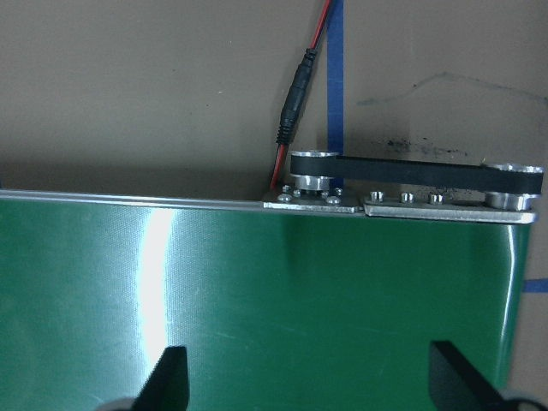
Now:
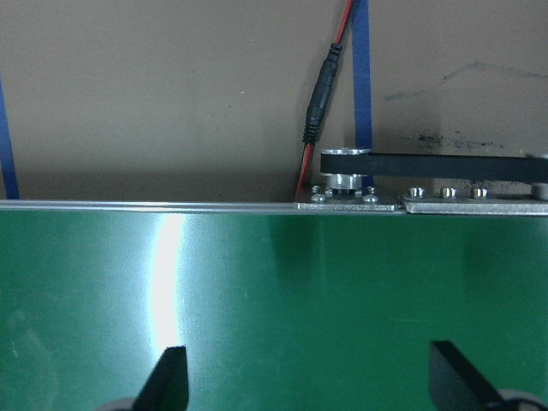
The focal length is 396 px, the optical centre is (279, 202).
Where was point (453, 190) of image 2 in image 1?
[411, 195]
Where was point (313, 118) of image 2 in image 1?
[287, 120]
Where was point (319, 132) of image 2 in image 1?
[293, 133]
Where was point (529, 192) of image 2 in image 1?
[483, 199]
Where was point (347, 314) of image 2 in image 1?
[308, 309]
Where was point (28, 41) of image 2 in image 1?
[12, 33]
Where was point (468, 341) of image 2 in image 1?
[421, 338]
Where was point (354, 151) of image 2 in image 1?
[322, 154]
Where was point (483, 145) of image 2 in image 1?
[449, 152]
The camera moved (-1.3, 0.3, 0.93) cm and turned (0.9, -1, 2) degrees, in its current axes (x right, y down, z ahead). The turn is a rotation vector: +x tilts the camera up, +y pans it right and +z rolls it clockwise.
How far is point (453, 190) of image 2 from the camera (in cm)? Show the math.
Match in image 1: (411, 195)
Lens distortion: small
With the camera's turn undone = (411, 195) rotated by (-0.9, 1, -2) degrees = (418, 196)
Shift in x = 418 - 453 = -35 px
Pixels from centre = 418 - 279 = 139 px
Depth = (focal length * move right - pixels from centre * move ahead) / shift = (396 * (-1.3) - 139 * 0.93) / (-35) = (-514.8 - 129.27) / (-35) = -644.07 / (-35) = 18.4 cm
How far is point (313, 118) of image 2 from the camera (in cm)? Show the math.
Match in image 1: (287, 120)
Lens distortion: small
With the camera's turn undone = (287, 120) rotated by (-0.9, 1, -2) degrees = (291, 126)
Shift in x = 291 - 313 = -22 px
Pixels from centre = 291 - 279 = 12 px
Depth = (focal length * move right - pixels from centre * move ahead) / shift = (396 * (-1.3) - 12 * 0.93) / (-22) = (-514.8 - 11.16) / (-22) = -525.96 / (-22) = 23.9 cm
